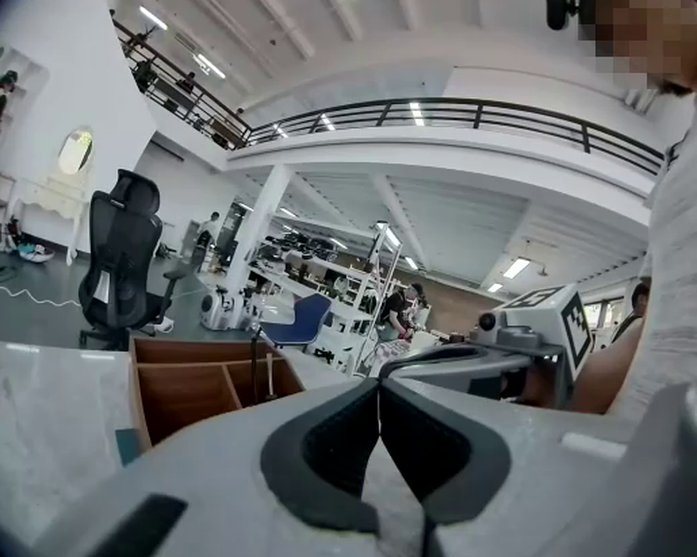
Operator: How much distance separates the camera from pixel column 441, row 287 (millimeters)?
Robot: 5359 millimeters, roughly.
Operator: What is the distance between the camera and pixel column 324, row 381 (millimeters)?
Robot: Approximately 609 millimeters.
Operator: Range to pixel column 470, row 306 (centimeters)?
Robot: Approximately 490.8 centimeters.
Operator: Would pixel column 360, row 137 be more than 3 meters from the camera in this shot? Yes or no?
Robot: No
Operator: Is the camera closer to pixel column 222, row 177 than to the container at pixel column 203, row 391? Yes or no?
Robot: No
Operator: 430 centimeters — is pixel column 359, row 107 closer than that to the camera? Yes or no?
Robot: Yes
